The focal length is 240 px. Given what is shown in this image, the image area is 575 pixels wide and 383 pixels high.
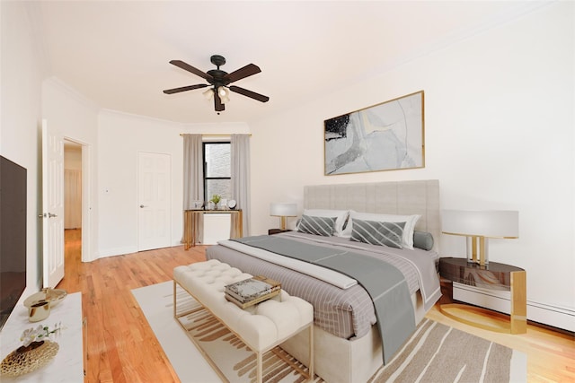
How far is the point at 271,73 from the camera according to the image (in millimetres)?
3285

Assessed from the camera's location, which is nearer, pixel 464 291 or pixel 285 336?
pixel 285 336

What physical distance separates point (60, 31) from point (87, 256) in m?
3.49

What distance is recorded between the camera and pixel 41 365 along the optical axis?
963mm

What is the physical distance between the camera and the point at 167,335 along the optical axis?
6.74ft

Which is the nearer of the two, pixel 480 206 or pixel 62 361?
pixel 62 361

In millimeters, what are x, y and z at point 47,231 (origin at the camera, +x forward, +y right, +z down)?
(2668, -2638, 444)

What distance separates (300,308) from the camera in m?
1.53

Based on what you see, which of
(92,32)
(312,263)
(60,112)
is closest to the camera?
(312,263)

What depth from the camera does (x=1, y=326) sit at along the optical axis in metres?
1.03

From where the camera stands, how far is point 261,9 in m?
2.11

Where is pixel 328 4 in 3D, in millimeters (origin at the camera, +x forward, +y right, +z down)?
(2072, 348, -1601)

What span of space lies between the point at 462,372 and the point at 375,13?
114 inches

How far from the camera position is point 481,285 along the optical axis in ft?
6.96

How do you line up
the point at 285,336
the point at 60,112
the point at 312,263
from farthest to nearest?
1. the point at 60,112
2. the point at 312,263
3. the point at 285,336

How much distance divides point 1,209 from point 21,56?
5.91 ft

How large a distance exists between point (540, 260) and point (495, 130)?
125 cm

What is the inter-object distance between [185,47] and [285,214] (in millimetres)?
2681

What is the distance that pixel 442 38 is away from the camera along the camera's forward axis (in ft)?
8.42

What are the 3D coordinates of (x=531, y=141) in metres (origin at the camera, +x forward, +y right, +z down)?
(2.19, 2.19, -0.45)

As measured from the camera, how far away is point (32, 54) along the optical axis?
2.43 m

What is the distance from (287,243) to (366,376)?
1.43m
